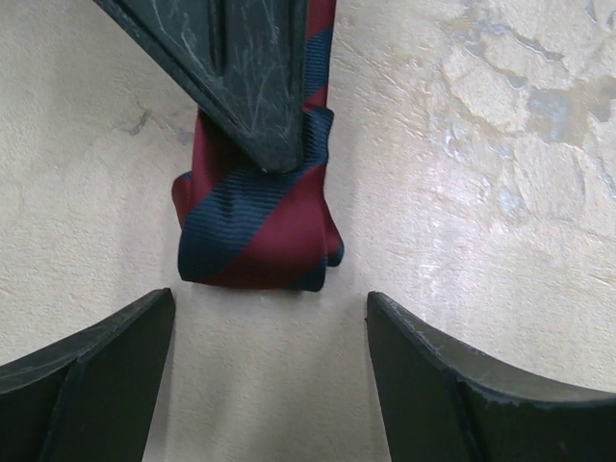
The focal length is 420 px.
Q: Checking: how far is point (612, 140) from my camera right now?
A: Approximately 17.7 cm.
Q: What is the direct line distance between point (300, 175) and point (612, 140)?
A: Best guess: 13.7 cm.
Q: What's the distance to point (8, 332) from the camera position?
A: 14.6 cm or so.
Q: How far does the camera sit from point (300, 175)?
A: Depth: 13.4 cm.
